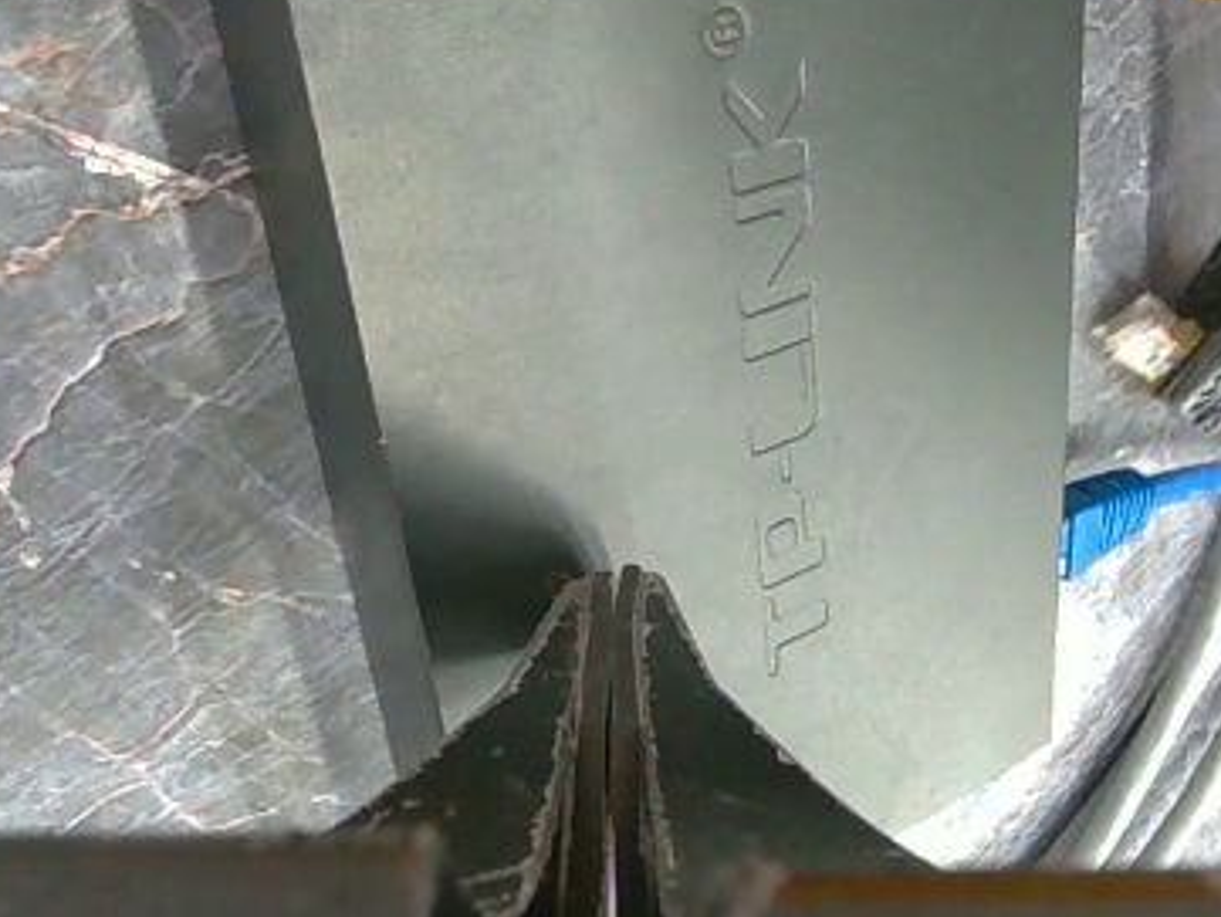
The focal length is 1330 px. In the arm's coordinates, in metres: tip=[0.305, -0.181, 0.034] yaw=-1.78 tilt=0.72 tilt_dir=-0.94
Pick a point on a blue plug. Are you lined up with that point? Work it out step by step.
Blue plug: pixel (1114, 522)
Going straight down, the gripper lands at: (589, 590)
Offset right in the image ≈ 0.106 m
Offset up in the image ≈ -0.021 m (as if seen from straight overhead; perspective puts the point's pixel above the landing spot)
Image right, in the arm's axes = (cos(yaw), sin(yaw)) = (cos(-1.78), sin(-1.78)) = (-0.208, -0.978)
Image up, in the arm's axes = (-sin(yaw), cos(yaw)) = (0.978, -0.208)
Move = offset right * image right + offset up * image up = 0.106 * (-0.208, -0.978) + (-0.021) * (0.978, -0.208) = (-0.043, -0.099) m
New position = tip + move = (0.305, -0.181) + (-0.043, -0.099) = (0.262, -0.280) m
Distance to move = sqrt((-0.043)^2 + (-0.099)^2) = 0.108 m
Lined up (within 0.02 m)? 0.108 >= 0.02, so no
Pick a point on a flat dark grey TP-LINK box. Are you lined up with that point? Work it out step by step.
Flat dark grey TP-LINK box: pixel (674, 133)
Going straight down, the gripper lands at: (589, 590)
Offset right in the image ≈ 0.011 m
Offset up in the image ≈ 0.050 m
Image right, in the arm's axes = (cos(yaw), sin(yaw)) = (cos(-1.78), sin(-1.78)) = (-0.208, -0.978)
Image up, in the arm's axes = (-sin(yaw), cos(yaw)) = (0.978, -0.208)
Move = offset right * image right + offset up * image up = 0.011 * (-0.208, -0.978) + 0.050 * (0.978, -0.208) = (0.047, -0.021) m
New position = tip + move = (0.305, -0.181) + (0.047, -0.021) = (0.352, -0.202) m
Distance to move = sqrt(0.047^2 + (-0.021)^2) = 0.051 m
Lined up (within 0.02 m)? 0.051 >= 0.02, so no
